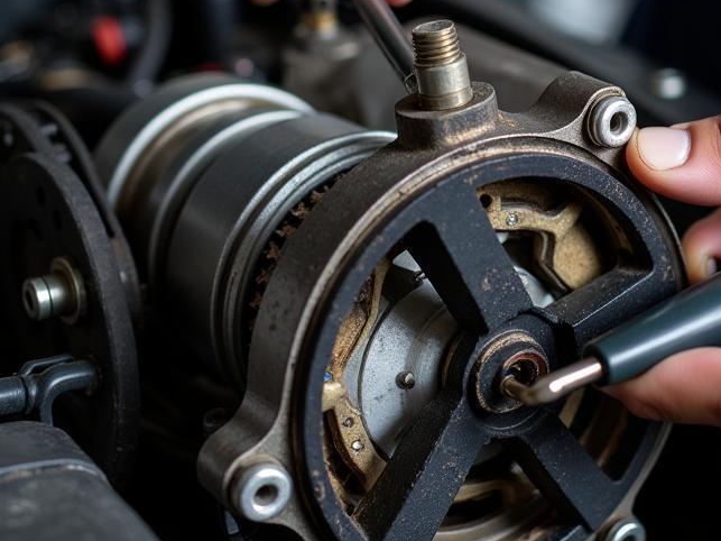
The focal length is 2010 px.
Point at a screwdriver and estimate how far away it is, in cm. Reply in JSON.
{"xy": [715, 312], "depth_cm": 51.9}
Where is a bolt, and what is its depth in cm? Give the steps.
Pixel: (440, 65)
Opposite edges: (430, 20), (450, 108)
Apparent size = √((450 − 430)² + (108 − 20)²) = 90 px
True size ≈ 2.3 cm
Depth = focal length × true size / apparent size = 2010 × 2.3 / 90 = 51.4 cm
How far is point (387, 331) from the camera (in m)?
0.536
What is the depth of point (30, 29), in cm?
91.0
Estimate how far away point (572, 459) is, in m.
0.549
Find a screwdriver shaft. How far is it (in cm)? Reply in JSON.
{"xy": [381, 23], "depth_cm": 62.8}
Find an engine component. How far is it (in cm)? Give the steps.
Pixel: (400, 314)
Opposite edges: (153, 94), (626, 512)
Apparent size = √((626 − 153)² + (512 − 94)²) = 631 px
True size ≈ 16.9 cm
Depth = focal length × true size / apparent size = 2010 × 16.9 / 631 = 53.8 cm
